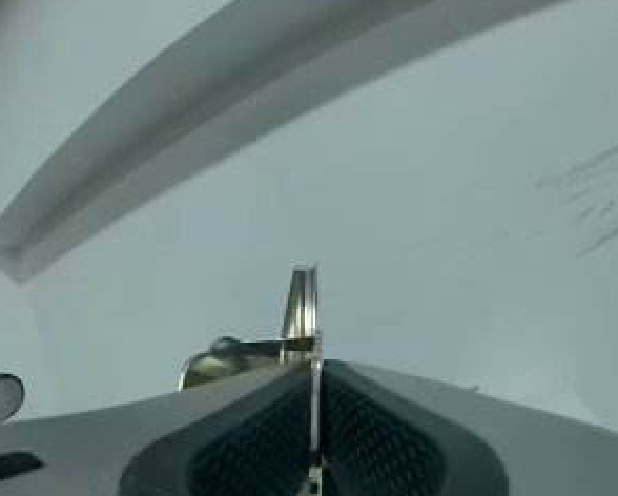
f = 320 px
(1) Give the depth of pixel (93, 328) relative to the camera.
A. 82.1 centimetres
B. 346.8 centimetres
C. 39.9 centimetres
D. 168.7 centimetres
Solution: A. 82.1 centimetres
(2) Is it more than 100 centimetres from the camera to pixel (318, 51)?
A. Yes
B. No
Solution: B. No
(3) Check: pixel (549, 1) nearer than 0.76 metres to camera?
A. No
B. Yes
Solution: B. Yes
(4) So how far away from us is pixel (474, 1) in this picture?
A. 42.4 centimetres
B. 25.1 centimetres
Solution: A. 42.4 centimetres
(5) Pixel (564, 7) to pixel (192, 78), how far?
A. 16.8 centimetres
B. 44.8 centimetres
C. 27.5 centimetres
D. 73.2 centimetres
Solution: D. 73.2 centimetres
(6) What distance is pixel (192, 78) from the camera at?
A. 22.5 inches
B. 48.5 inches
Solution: A. 22.5 inches
